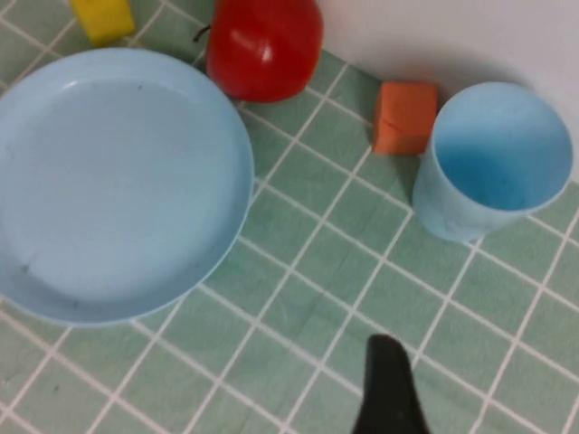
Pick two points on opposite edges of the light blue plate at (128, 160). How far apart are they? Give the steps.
Actual size ≈ 19.7 cm
Opposite edges: (126, 49), (126, 318)
Size in pixels = 318 - 49 = 269 px
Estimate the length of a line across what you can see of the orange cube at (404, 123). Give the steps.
Actual size ≈ 5.0 cm
Opposite edges: (403, 153), (407, 83)
Size in pixels = sqrt((407 - 403)^2 + (153 - 83)^2) = 70 px
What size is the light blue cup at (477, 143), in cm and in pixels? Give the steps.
Actual size ≈ 8.6 cm
Opposite edges: (455, 95), (514, 220)
Size in pixels = sqrt((514 - 455)^2 + (220 - 95)^2) = 138 px
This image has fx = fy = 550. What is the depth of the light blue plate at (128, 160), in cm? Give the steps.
Depth = focal length * actual size / size in pixels = 550 * 19.7 / 269 = 40.3 cm
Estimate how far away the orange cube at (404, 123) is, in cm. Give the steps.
Depth = focal length * actual size / size in pixels = 550 * 5.0 / 70 = 39.3 cm
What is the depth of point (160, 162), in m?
0.399
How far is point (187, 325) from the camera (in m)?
0.360
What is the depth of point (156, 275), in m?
0.371
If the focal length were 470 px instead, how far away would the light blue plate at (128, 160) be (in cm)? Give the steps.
Depth = focal length * actual size / size in pixels = 470 * 19.7 / 269 = 34.4 cm
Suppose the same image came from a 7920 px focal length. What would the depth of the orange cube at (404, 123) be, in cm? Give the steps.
Depth = focal length * actual size / size in pixels = 7920 * 5.0 / 70 = 565.7 cm
